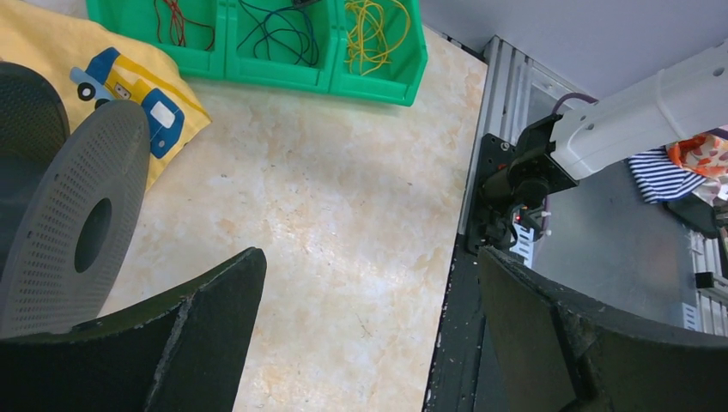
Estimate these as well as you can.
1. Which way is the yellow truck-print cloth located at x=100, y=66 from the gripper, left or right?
left
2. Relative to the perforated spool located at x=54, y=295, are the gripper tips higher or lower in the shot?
higher
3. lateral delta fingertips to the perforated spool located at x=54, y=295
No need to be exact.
left: 19 centimetres
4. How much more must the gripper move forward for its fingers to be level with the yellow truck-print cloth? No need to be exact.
24 centimetres
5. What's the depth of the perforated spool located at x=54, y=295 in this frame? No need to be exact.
22 centimetres
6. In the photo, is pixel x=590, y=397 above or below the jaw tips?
below
